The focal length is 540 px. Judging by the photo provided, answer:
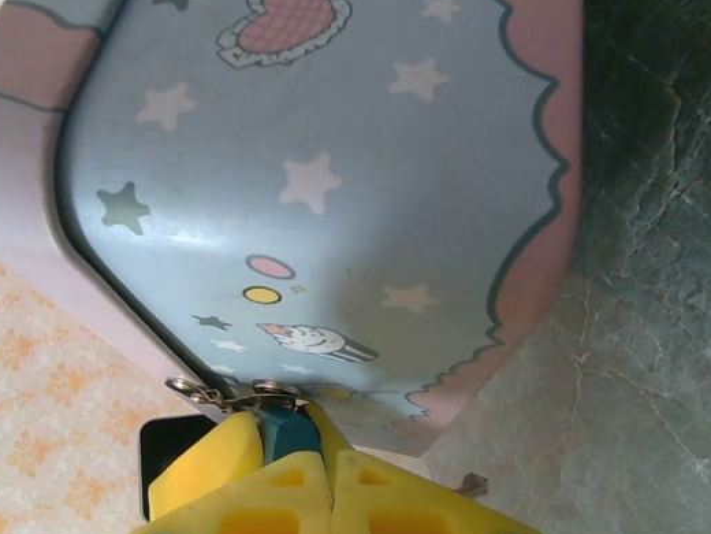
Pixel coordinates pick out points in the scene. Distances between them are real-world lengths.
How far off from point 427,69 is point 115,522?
2.384ft

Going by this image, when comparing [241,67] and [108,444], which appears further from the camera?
[108,444]

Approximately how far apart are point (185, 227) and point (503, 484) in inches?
12.59

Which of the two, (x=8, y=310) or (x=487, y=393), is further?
(x=8, y=310)

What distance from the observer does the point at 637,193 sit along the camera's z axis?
0.134 m

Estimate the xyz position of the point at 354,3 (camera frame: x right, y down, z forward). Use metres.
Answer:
(0.000, -0.031, 0.064)

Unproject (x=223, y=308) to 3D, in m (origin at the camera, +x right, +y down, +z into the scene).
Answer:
(-0.019, 0.006, 0.078)

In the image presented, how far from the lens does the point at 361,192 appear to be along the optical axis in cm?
5.5

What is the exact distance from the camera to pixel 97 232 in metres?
0.062

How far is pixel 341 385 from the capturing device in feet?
0.350

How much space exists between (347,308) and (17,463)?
2.490 ft

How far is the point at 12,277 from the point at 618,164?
0.813m

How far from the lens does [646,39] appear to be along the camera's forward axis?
0.384 ft

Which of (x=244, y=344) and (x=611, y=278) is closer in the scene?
(x=244, y=344)

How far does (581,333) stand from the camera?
18.2 cm

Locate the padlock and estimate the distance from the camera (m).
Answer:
(291, 433), 0.109 m

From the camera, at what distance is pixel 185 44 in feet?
0.204

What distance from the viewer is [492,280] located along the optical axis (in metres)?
0.059
